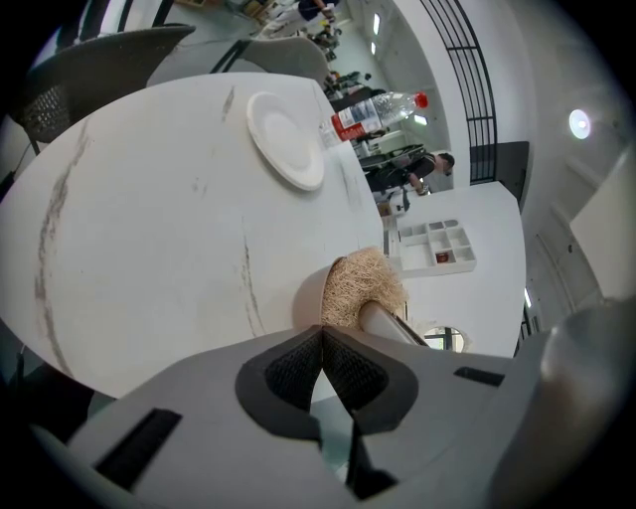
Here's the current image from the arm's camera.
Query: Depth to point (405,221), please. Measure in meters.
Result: 2.806
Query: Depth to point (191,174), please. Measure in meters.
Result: 0.080
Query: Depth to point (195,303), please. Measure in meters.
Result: 0.078
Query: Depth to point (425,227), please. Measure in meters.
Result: 2.274
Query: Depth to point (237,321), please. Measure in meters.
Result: 0.100
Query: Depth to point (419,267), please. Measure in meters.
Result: 2.155
